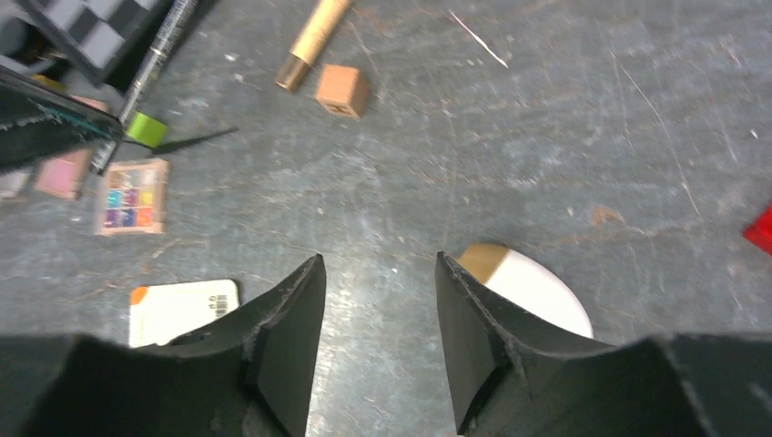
Input: Please say if the wooden cube at (x=344, y=86) is on the left or right of the tool.
Output: left
Input: Lateral shift needed to align the end effector with the multicolour eyeshadow palette at (x=129, y=205) (cm)? A rough figure will do. Just the number. Count right as positive.
Output: -24
Input: Straight-line distance, gripper fingertips to the beige tube (cm)? A rough figure will do. Just the number.
Output: 26
Input: After a 11cm push forward along its pointing axis, is the end effector still shy of the wooden cube at (x=344, y=86)?
Output: yes
Input: Moving forward 10cm along where it's aimed, does the hand stay short of the multicolour eyeshadow palette at (x=129, y=205)?
Output: yes
